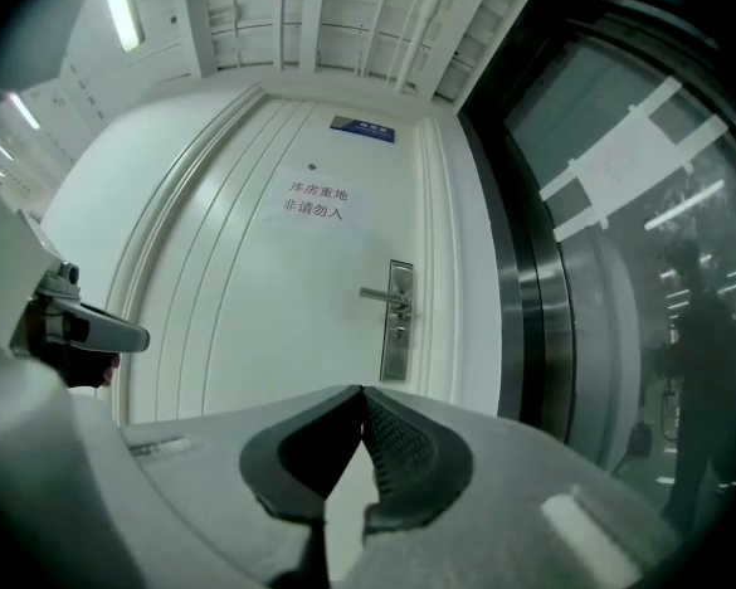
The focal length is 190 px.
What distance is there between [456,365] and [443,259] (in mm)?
295

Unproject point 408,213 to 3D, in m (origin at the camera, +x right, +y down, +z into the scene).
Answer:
(0.134, -0.268, 0.589)

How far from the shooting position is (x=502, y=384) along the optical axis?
0.485 m

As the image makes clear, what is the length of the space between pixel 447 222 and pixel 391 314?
347mm

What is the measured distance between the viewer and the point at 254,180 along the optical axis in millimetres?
501

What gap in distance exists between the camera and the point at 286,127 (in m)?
0.577

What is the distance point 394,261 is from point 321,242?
21.3 cm

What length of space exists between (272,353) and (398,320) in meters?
0.327

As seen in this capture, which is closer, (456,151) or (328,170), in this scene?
(328,170)

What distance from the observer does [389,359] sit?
1.538 ft

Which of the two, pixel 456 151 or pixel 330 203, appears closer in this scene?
pixel 330 203

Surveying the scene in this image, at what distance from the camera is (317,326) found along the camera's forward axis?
457 millimetres

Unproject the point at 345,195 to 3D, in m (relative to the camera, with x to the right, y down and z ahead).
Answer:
(-0.071, -0.312, 0.553)

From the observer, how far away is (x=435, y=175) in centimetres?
61.4

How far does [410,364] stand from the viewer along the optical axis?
47.5 cm

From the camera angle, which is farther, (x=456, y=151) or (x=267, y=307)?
(x=456, y=151)

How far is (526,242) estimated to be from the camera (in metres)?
0.554

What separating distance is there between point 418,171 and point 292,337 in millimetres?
725

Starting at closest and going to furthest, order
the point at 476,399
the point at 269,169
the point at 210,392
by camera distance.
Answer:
the point at 210,392 → the point at 476,399 → the point at 269,169

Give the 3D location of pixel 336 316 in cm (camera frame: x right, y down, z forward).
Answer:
(-7.9, 5.6, 47.2)

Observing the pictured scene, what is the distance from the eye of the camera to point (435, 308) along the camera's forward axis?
1.616 feet

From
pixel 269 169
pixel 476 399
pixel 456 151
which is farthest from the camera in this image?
pixel 456 151

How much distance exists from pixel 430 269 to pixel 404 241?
12.3 cm
